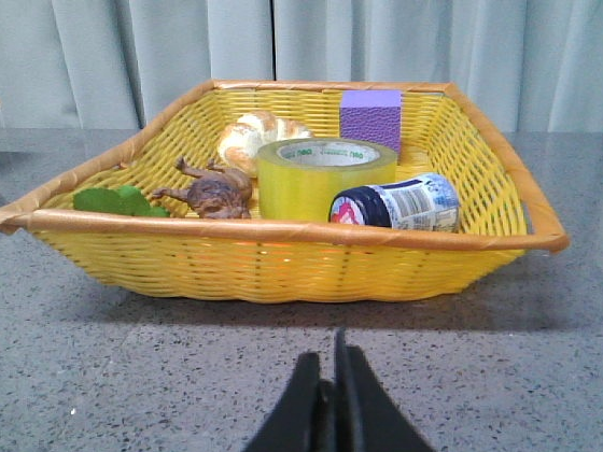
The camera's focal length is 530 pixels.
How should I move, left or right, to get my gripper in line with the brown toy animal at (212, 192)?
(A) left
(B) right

(A)

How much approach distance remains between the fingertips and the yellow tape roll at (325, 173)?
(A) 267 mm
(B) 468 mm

(A)

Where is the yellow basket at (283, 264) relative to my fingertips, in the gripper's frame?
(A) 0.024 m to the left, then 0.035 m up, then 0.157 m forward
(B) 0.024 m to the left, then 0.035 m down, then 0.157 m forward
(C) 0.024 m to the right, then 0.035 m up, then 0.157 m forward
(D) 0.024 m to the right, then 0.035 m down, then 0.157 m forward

(B)

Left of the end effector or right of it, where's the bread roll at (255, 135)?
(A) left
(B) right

(A)

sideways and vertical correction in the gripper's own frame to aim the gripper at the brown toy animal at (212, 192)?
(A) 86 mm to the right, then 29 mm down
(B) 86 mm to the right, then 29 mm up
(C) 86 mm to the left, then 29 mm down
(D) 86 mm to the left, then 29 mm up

(C)

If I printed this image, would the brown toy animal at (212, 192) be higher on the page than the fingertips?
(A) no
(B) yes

(B)

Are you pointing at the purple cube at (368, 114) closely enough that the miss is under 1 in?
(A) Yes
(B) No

(B)

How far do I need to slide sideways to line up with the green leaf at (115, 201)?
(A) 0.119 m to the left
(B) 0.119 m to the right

(A)

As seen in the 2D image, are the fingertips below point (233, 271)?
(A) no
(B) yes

(B)

